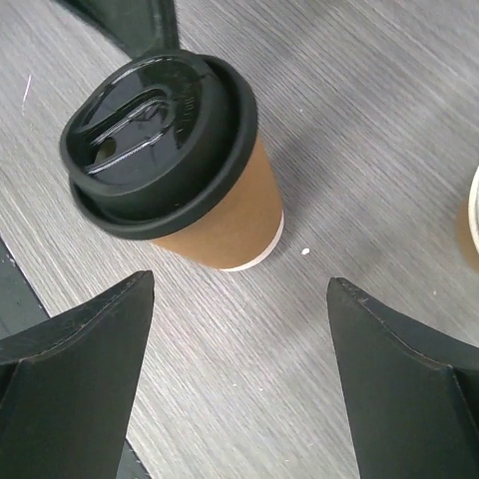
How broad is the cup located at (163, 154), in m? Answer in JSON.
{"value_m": 0.082}

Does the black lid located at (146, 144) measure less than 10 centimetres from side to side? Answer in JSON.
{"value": true}

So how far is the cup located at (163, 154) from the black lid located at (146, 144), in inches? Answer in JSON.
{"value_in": 0.4}

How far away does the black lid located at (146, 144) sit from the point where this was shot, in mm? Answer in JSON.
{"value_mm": 148}

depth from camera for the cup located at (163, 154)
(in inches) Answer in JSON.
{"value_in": 5.7}

